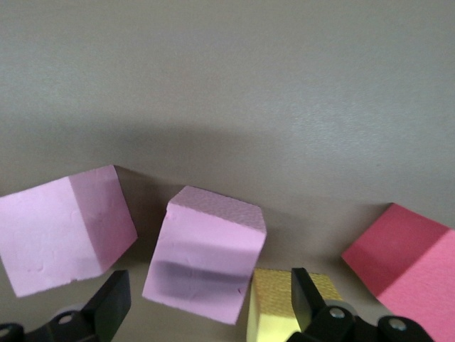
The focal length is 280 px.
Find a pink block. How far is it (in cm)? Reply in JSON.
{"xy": [205, 263], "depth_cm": 16.0}
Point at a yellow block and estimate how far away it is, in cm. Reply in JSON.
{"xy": [285, 306], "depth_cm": 17.7}
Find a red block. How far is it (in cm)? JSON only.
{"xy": [404, 257], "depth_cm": 16.6}
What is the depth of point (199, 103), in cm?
20.6
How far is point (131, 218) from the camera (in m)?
0.223
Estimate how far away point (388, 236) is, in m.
0.190
